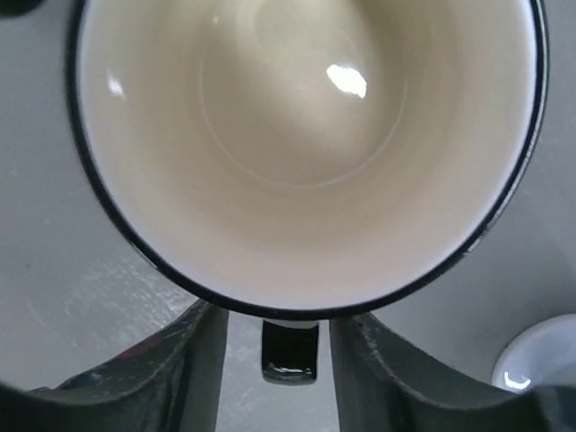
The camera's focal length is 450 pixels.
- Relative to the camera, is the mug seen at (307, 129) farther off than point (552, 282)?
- No.
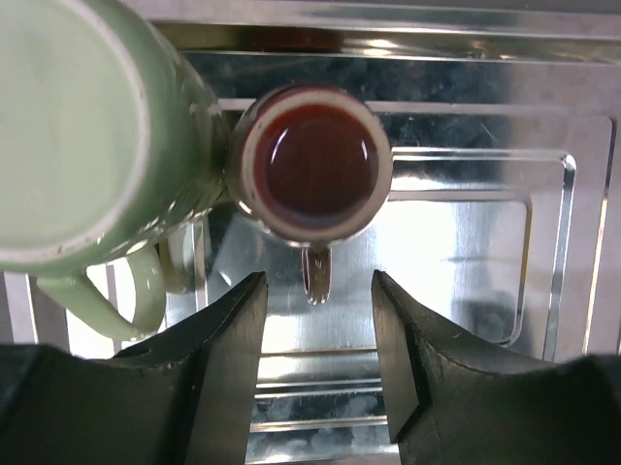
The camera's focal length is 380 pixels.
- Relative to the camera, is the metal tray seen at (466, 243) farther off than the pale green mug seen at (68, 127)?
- Yes.
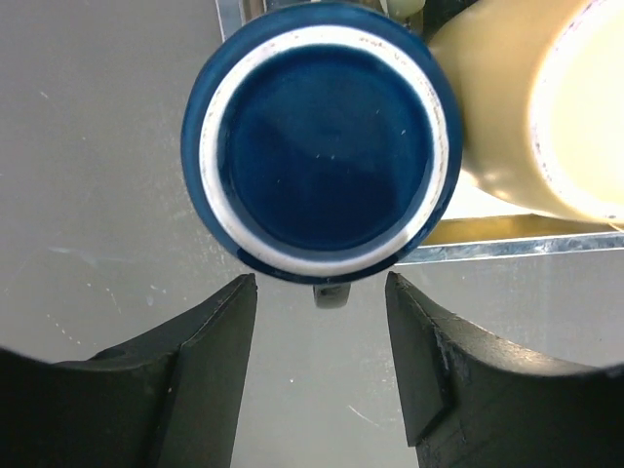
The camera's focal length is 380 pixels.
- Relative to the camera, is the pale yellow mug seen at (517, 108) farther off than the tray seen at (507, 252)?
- No.
